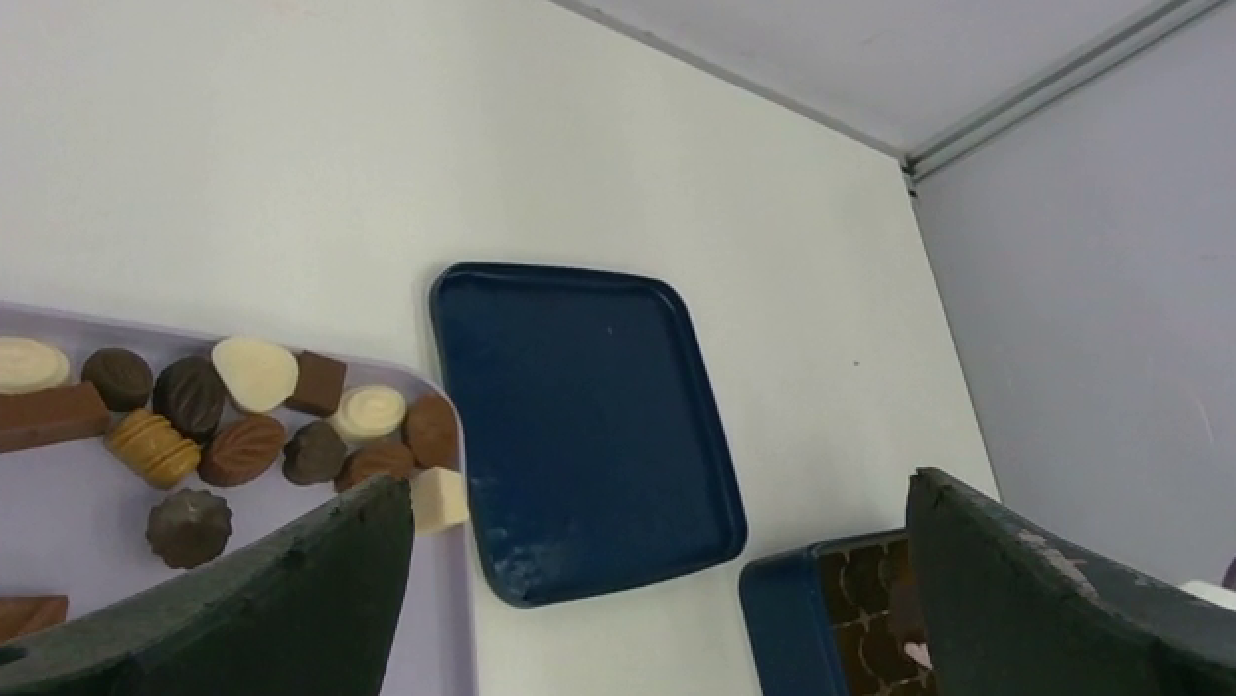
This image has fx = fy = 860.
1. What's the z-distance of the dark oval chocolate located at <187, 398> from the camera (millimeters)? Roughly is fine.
Approximately 338 mm
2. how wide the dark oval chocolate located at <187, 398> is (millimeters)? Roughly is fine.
Approximately 27 mm
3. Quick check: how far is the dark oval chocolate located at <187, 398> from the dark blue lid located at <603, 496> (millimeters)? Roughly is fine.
Approximately 217 mm
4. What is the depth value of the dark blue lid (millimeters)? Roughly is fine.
Approximately 480 mm
